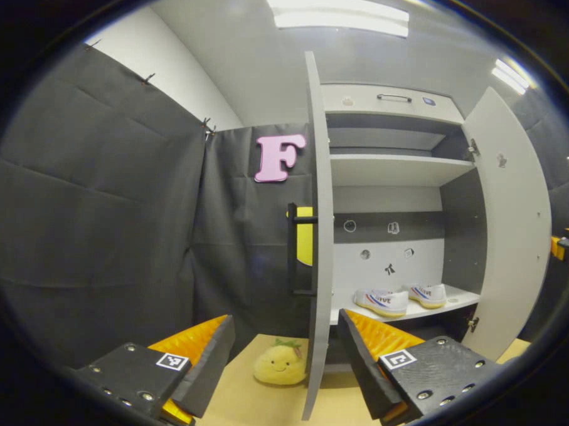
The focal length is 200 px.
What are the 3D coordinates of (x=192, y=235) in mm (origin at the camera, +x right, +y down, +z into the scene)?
(-562, 157, 1126)

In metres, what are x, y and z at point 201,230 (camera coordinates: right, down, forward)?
(-0.495, 0.116, 1.126)

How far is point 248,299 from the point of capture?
1.022 metres

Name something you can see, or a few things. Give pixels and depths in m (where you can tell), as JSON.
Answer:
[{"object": "wooden floor", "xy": [267, 408]}, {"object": "open white shoe cabinet", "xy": [392, 170], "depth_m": 0.565}, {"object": "yellow plush toy", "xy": [280, 366], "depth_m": 0.479}]

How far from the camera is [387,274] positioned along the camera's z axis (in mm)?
693

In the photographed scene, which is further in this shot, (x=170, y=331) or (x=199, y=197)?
(x=199, y=197)

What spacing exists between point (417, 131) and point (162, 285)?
1.333 m

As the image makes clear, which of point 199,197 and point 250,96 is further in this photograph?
point 250,96

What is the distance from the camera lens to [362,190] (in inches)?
29.82

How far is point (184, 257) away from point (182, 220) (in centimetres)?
24.7

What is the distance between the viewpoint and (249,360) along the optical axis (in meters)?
0.630

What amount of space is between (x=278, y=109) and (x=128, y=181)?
2876mm

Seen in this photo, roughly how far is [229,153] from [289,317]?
1.216m

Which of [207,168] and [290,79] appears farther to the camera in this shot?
[290,79]

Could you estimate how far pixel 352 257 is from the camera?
0.738 m

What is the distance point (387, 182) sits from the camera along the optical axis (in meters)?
0.691

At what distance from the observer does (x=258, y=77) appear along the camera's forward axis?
2148 millimetres

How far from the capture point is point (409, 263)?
675 millimetres
